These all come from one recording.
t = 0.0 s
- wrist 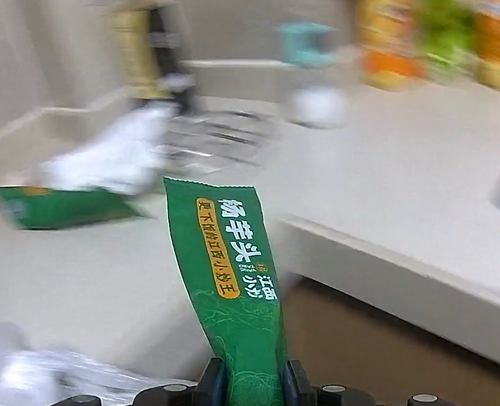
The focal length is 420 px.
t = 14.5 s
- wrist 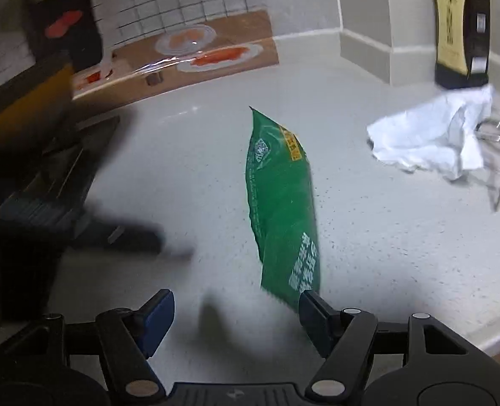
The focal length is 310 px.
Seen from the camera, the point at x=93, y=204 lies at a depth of 33.4 cm.
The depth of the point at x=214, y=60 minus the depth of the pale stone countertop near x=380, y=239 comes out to 34.8 cm.
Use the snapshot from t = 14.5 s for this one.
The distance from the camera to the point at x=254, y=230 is 24.8 cm.
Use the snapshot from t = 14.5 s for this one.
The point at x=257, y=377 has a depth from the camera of 16.1 cm.
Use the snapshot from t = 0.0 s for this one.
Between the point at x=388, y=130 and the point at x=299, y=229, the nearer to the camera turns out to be the point at x=299, y=229.
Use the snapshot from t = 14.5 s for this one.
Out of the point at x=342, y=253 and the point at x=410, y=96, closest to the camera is the point at x=342, y=253.
